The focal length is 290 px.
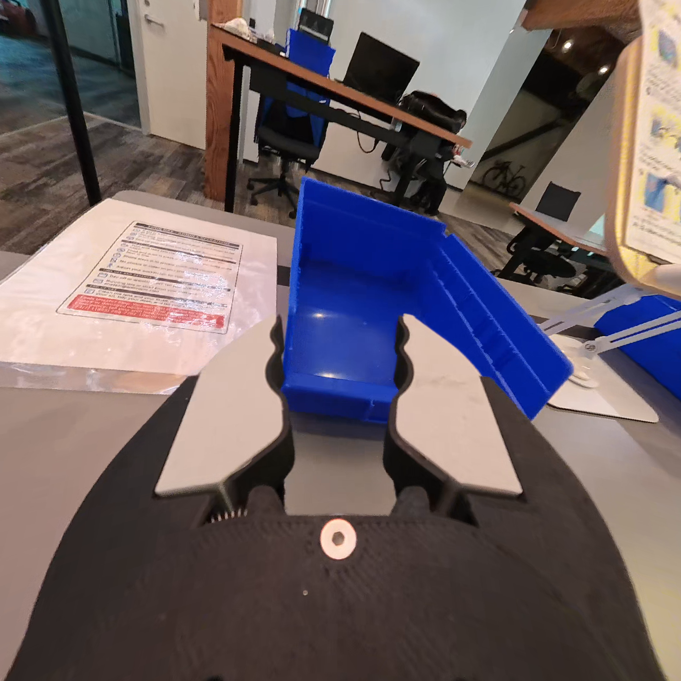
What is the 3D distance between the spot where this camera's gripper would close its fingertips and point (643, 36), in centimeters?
39.8

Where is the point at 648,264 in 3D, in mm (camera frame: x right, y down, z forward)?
(283, -70, 263)

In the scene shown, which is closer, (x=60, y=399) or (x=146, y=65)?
(x=60, y=399)

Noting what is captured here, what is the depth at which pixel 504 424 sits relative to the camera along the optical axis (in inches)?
2.92

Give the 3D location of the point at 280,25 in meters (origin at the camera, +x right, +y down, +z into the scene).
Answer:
(-0.625, -3.272, 2.970)

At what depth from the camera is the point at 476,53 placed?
3.507 m

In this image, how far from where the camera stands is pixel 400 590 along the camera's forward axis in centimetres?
4.3

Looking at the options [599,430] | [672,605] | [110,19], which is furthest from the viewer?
[110,19]

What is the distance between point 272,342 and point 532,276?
11.985ft

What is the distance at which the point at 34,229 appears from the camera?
145.9 cm

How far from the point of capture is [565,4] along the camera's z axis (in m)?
4.601

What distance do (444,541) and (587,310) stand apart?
0.412 metres

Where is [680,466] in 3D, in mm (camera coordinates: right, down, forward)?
(403, 149, 338)

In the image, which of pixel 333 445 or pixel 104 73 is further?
pixel 104 73

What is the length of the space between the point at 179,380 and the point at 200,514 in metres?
0.186

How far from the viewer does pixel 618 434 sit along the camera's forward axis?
0.346 metres

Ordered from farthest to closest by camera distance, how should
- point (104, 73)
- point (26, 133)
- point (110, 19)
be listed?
1. point (104, 73)
2. point (110, 19)
3. point (26, 133)

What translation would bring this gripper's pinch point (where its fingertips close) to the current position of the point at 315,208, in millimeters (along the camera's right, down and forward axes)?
(-33, -164, 234)

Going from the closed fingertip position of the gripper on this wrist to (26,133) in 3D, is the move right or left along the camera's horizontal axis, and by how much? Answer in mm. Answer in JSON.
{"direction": "left", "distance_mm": 2389}

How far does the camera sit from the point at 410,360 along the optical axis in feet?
0.317

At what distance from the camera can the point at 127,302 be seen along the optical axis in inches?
10.07

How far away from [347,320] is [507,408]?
266 mm

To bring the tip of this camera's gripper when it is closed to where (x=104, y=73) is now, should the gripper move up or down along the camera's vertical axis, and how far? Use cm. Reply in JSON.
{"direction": "up", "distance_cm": 357.3}

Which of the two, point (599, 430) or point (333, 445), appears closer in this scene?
point (333, 445)

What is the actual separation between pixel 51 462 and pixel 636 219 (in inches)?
18.36

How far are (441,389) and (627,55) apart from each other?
1.296ft

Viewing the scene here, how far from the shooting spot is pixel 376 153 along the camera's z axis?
13.151ft
